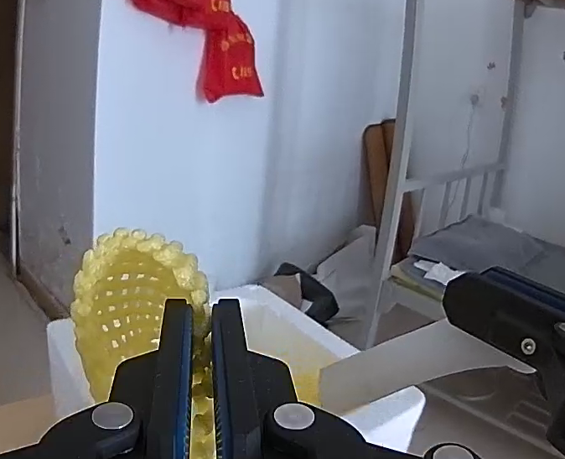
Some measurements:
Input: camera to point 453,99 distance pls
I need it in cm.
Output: roughly 228 cm
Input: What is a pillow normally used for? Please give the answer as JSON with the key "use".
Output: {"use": "supporting the head while resting or sleeping"}
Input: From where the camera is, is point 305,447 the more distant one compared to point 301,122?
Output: no
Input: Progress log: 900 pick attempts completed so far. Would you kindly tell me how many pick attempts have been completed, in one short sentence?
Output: So far, 900 pick attempts have been completed.
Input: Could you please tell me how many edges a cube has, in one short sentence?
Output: A cube has 12 edges.
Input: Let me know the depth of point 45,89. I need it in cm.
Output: roughly 170 cm
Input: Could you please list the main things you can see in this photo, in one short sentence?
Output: I can see a yellow woven basket-like object, a white box, a metal-framed bunk bed, a red cloth hanging on the wall, and black grippers.
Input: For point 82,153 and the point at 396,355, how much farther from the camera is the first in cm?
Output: roughly 134 cm
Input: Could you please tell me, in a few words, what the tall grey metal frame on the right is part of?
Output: A bunk bed
